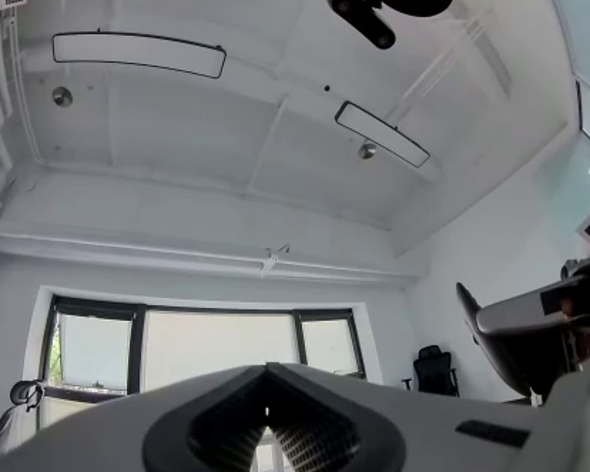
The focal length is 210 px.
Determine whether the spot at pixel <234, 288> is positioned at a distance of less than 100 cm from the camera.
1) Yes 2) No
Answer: 2) No
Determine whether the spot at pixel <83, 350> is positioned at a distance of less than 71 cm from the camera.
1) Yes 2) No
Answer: 2) No
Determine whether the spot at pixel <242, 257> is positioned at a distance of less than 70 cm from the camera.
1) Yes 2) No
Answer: 2) No
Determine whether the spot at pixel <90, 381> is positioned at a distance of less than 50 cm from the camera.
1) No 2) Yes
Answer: 1) No
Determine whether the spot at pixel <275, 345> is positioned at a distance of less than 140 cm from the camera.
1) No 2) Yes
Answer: 1) No
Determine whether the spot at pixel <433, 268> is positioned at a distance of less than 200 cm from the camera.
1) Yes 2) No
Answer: 2) No
